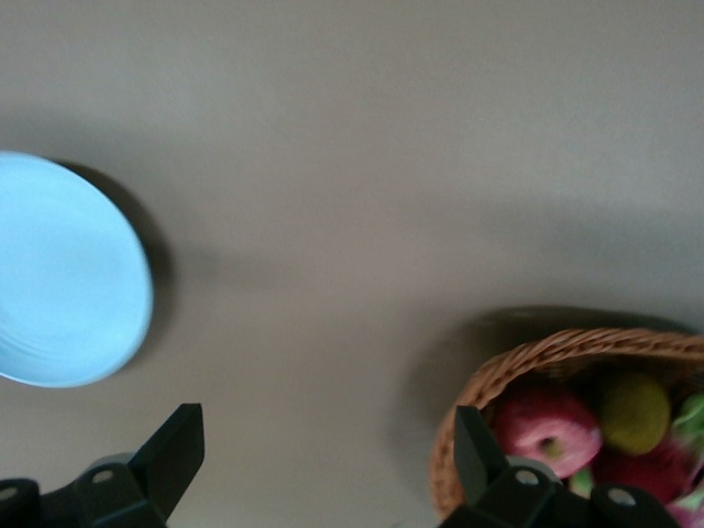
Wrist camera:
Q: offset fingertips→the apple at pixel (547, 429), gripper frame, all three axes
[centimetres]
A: 14.6 cm right, 6.3 cm down and 13.0 cm forward.
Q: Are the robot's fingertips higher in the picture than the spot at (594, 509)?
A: Yes.
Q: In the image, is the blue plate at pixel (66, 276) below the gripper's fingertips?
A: No.
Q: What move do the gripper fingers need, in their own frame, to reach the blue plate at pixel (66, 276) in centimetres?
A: 24.1 cm left, 3.7 cm up and 20.6 cm forward.
